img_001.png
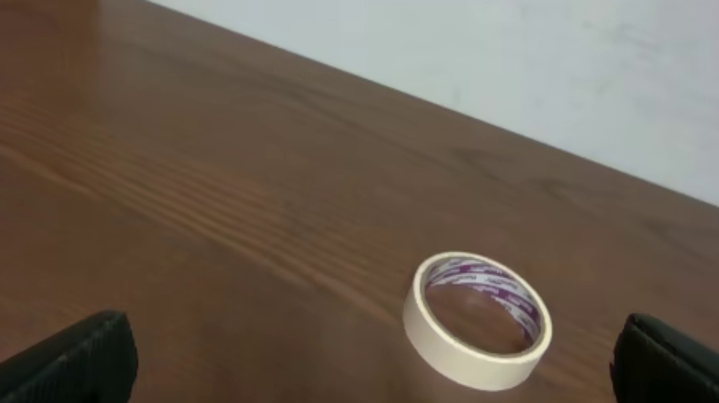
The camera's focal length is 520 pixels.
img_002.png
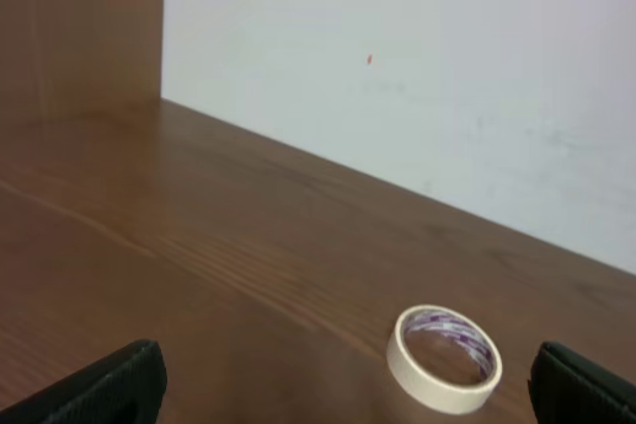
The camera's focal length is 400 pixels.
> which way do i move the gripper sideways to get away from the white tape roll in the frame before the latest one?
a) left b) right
a
